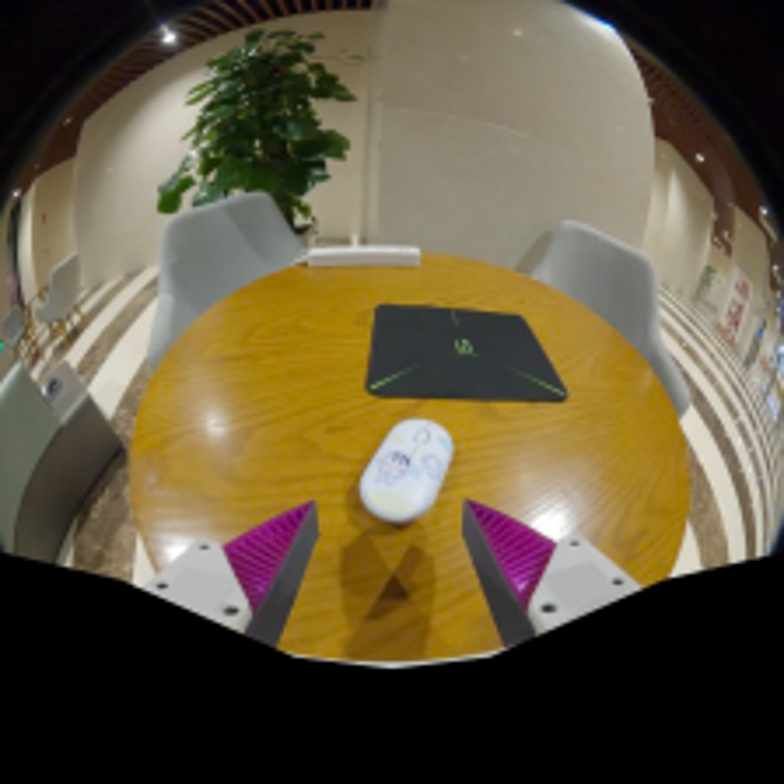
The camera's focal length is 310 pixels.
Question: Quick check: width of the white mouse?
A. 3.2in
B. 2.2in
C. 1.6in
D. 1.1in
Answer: B.

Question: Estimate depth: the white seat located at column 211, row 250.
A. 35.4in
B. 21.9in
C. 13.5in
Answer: A.

